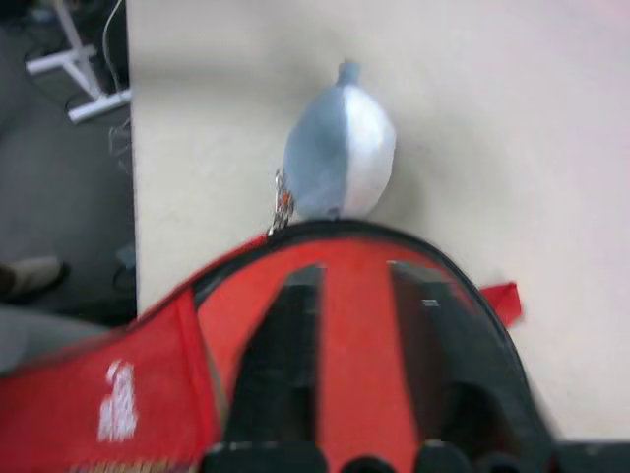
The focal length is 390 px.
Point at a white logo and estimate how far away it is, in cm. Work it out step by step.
Location: (119, 416)
Endpoints: (118, 360), (118, 440)
Size in the image = 440 - 360 = 80 px
Actual size ≈ 3.6 cm
Depth = focal length * actual size / size in the image = 390 * 3.6 / 80 = 17.6 cm
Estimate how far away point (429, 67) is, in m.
0.384
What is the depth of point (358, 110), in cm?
21.6
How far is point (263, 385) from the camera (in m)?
0.061
